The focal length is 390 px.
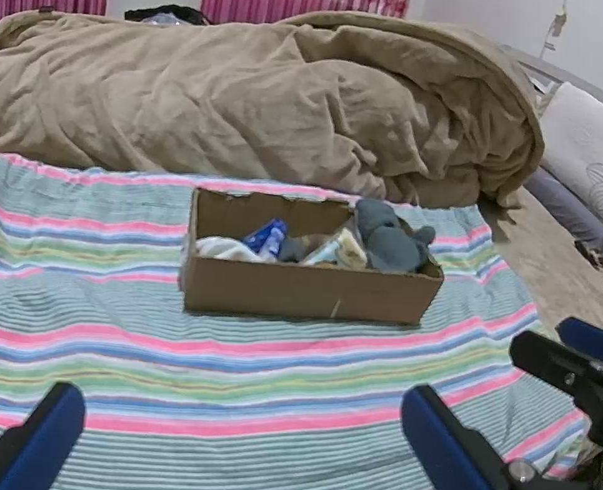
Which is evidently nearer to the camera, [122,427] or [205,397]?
[122,427]

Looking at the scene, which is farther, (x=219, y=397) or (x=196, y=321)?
(x=196, y=321)

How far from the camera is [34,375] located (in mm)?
244

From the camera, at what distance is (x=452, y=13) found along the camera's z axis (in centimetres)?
232.6

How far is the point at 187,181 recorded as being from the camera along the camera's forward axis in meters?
0.491

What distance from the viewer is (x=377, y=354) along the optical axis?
364 millimetres

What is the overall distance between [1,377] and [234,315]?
222 millimetres

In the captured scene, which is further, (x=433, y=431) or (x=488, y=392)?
(x=488, y=392)

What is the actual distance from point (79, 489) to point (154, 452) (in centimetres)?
6.1

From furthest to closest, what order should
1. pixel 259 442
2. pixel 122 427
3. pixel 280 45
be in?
1. pixel 280 45
2. pixel 259 442
3. pixel 122 427

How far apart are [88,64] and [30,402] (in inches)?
22.28

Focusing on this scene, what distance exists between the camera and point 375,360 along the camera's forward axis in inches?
14.01

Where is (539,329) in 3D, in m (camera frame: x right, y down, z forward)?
(0.354, 0.110, 0.473)

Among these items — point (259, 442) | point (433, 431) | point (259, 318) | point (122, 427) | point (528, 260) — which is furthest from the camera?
point (528, 260)

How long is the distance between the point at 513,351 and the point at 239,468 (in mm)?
194

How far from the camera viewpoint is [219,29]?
693 millimetres

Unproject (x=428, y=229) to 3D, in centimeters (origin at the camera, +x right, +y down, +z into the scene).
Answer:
(14.6, -1.9, 42.1)

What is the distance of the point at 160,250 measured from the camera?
412 mm

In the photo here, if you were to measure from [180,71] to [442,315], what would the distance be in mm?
547

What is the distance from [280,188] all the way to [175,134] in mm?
172

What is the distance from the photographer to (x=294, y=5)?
7.961ft

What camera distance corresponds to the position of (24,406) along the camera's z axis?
222 millimetres

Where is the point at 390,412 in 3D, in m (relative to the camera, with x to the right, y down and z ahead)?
(0.084, 0.145, 0.311)
